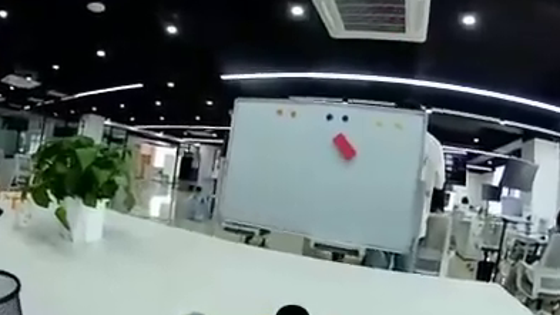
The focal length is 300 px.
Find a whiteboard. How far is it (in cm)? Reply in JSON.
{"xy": [291, 183], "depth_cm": 133.3}
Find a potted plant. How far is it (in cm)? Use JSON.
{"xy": [81, 174], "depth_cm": 64.7}
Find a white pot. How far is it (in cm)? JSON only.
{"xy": [84, 218], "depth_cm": 71.3}
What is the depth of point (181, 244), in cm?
95.3
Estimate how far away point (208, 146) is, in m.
4.290
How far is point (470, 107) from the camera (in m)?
4.333
